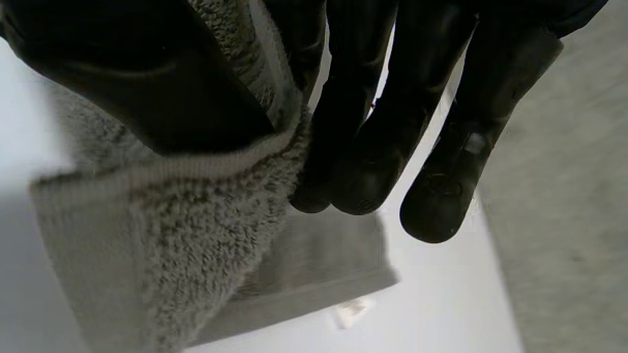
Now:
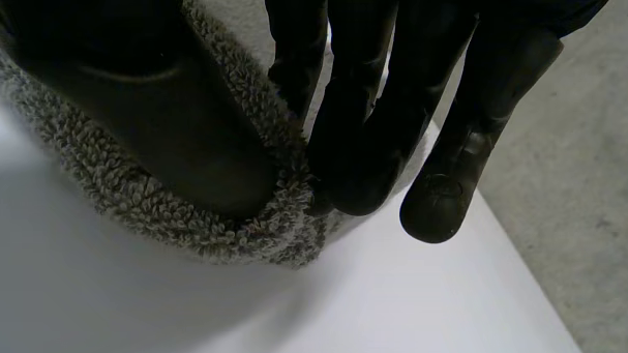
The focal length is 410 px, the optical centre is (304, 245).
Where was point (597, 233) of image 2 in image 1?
[570, 265]
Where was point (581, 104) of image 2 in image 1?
[590, 145]
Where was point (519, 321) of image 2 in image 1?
[458, 317]
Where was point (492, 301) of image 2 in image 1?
[433, 294]
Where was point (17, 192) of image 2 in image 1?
[84, 149]
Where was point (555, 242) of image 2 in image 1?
[532, 264]
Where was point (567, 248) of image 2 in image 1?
[541, 272]
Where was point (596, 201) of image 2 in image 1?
[577, 237]
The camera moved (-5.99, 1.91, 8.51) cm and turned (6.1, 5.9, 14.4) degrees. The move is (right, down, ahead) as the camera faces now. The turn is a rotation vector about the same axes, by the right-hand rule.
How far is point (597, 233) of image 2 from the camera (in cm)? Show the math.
In image 1: (570, 265)
Lens distortion: small
With the camera's turn undone = (570, 265) rotated by (-6.1, -5.9, -14.4) degrees = (517, 248)
Parallax in x = 517 − 597 = -80 px
Pixels from centre = 517 − 304 = 213 px
Depth = (focal length × move right − pixels from centre × move ahead) / parallax = (410 × (-5.99) − 213 × 8.51) / (-80) = (-2455.9 − 1812.63) / (-80) = -4268.53 / (-80) = 53.4 cm
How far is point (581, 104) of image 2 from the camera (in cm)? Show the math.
In image 1: (590, 145)
Lens distortion: small
With the camera's turn undone = (590, 145) rotated by (-6.1, -5.9, -14.4) degrees = (500, 138)
Parallax in x = 500 − 581 = -81 px
Pixels from centre = 500 − 304 = 196 px
Depth = (focal length × move right − pixels from centre × move ahead) / parallax = (410 × (-5.99) − 196 × 8.51) / (-81) = (-2455.9 − 1667.96) / (-81) = -4123.86 / (-81) = 50.9 cm
